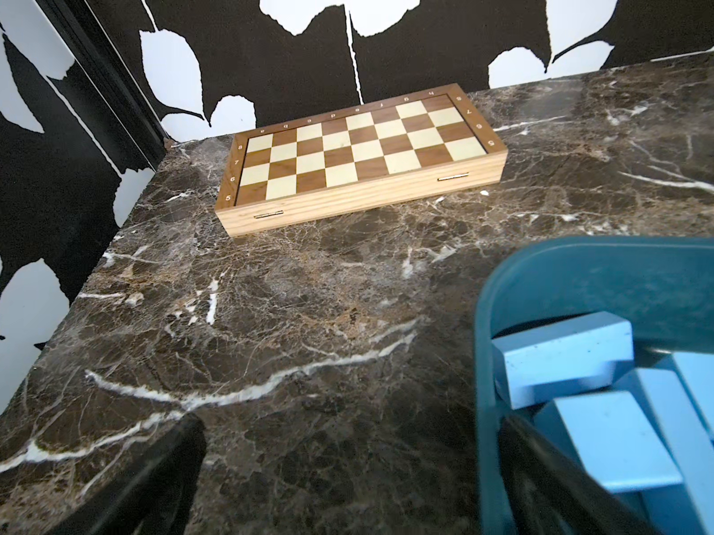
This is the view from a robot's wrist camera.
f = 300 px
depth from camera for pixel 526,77 37.8 cm
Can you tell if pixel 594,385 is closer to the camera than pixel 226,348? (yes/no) Yes
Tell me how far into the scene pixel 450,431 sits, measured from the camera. 15.4 cm
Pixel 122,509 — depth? 6.3 cm
